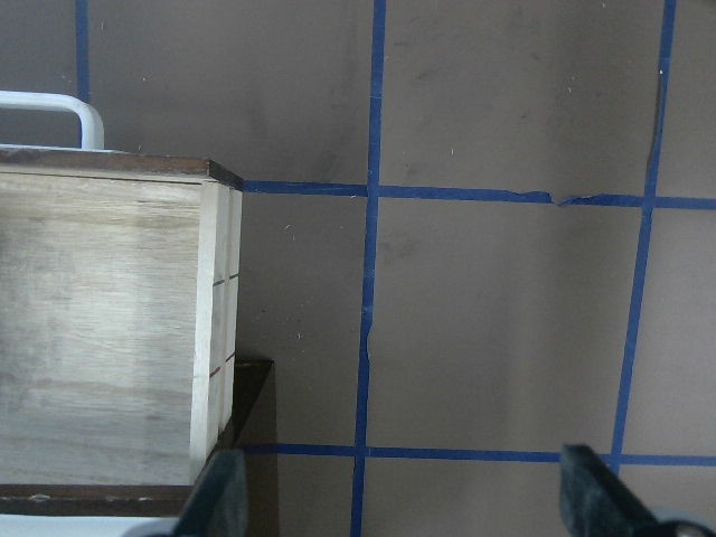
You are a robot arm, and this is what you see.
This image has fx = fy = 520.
For pointing at the handle, the required shift in the wrist image is up.
Counting only the direction the gripper points, the handle is ahead of the jaw tips by 0.14 meters.
Seen from the wrist camera, the handle is offset from the fingertips by 0.21 meters left.
